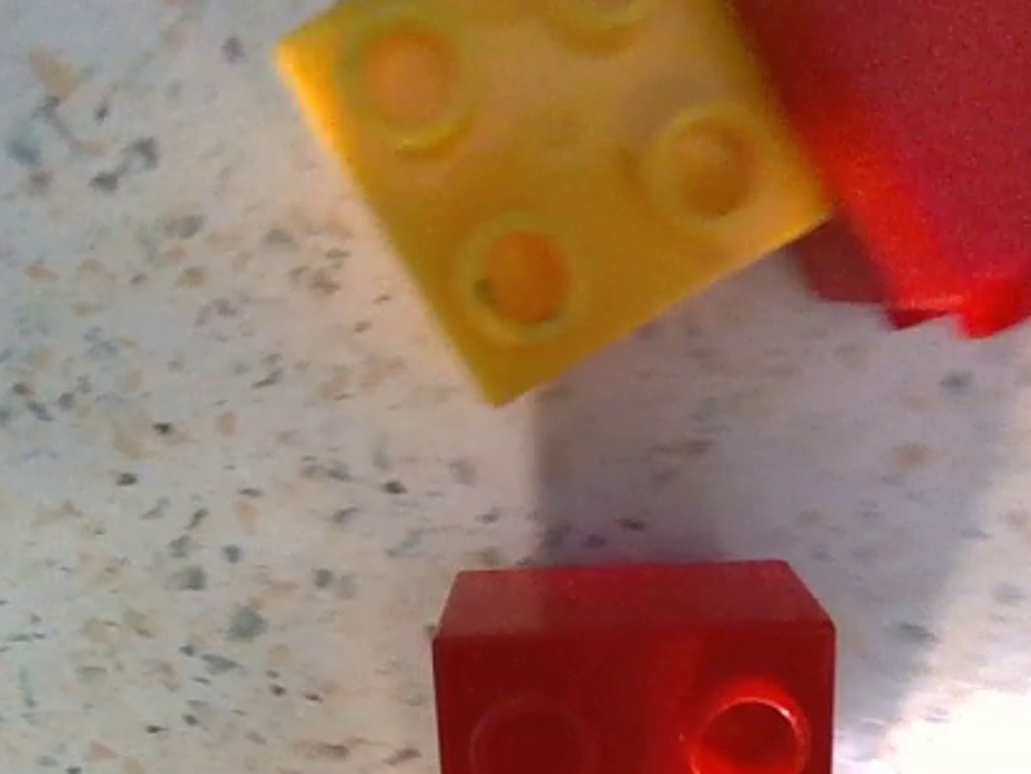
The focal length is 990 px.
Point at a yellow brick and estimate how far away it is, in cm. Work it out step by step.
Pixel: (543, 103)
Opposite edges: (384, 225), (734, 21)
Size in pixels = sqrt((734 - 384)^2 + (225 - 21)^2) = 405 px
True size ≈ 3.0 cm
Depth = focal length * true size / size in pixels = 990 * 3.0 / 405 = 7.3 cm
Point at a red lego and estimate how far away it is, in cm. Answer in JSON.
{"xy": [635, 714], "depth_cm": 7.7}
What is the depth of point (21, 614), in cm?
9.8
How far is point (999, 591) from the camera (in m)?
0.107
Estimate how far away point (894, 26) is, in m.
0.064
